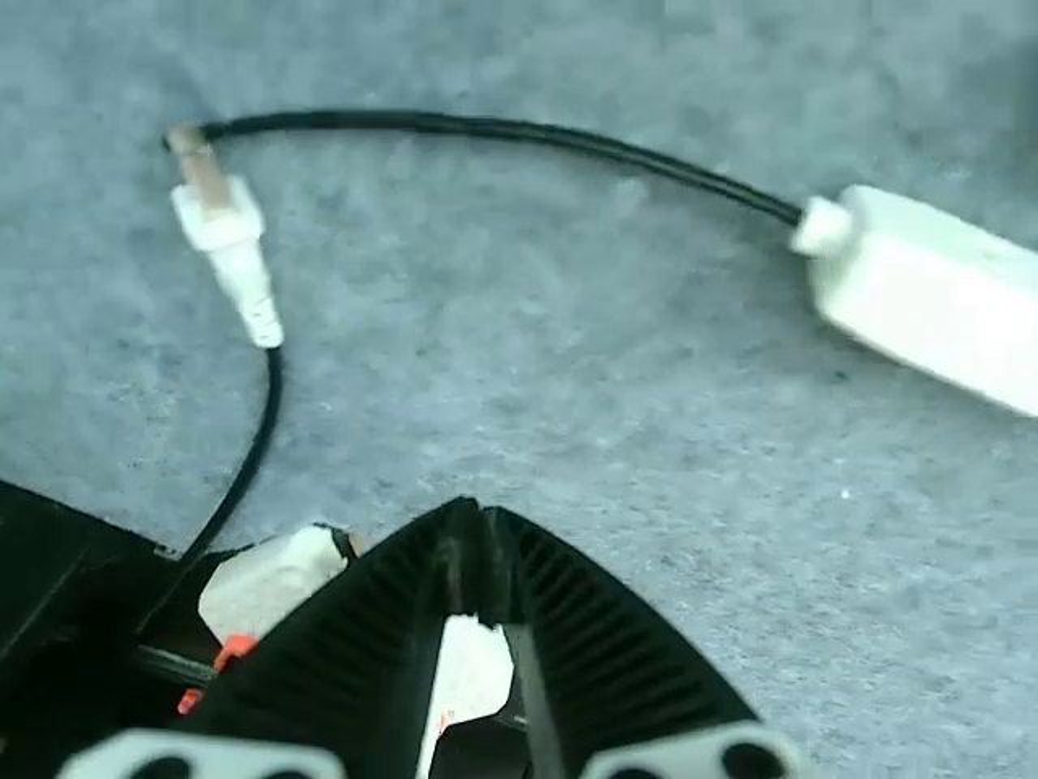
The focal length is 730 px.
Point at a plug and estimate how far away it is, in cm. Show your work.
Pixel: (938, 292)
Opposite edges: (899, 361), (960, 219)
Size in the image = √((960 - 899)² + (361 - 219)²) = 155 px
Actual size ≈ 2.8 cm
Distance = focal length · actual size / size in the image = 730 · 2.8 / 155 = 13.2 cm
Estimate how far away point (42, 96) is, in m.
0.155
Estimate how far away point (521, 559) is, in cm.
10.7
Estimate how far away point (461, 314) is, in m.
0.174
